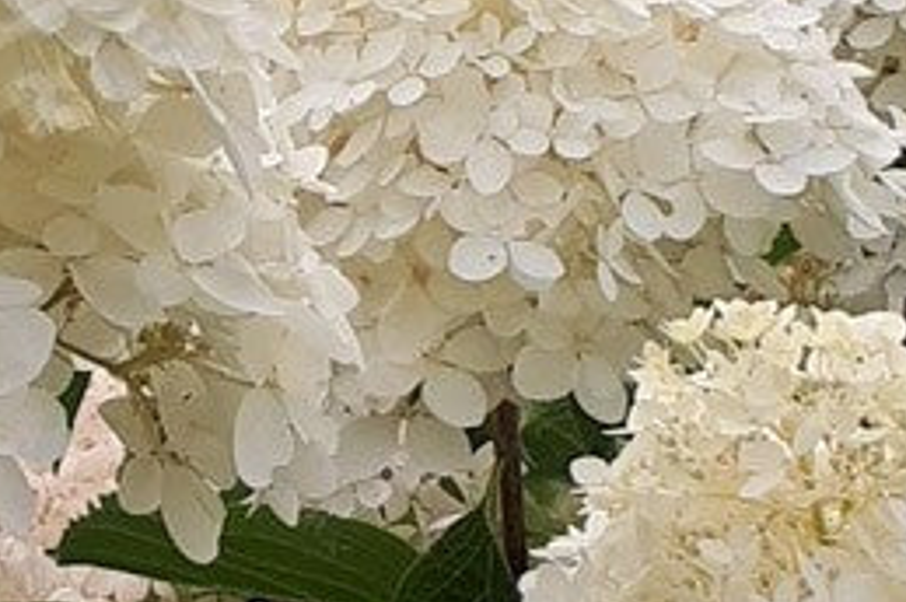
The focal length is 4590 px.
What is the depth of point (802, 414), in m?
0.82
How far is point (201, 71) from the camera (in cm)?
78.9
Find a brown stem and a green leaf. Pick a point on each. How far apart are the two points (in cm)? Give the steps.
Brown stem: pixel (508, 484), depth ≈ 98.2 cm
Green leaf: pixel (253, 558), depth ≈ 96.8 cm
Offset across the image ≈ 5.6 cm
Depth offset = 98.2 - 96.8 = 1.4 cm
Straight-line distance = √(offset across the image² + depth offset²) = √(5.6² + 1.4²) = 5.8 cm
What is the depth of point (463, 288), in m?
0.94
